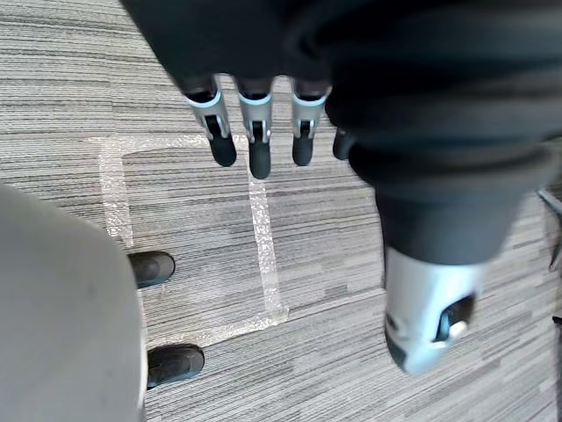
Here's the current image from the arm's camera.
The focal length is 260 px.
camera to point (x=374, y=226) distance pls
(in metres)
0.730 metres

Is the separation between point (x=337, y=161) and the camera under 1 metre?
yes

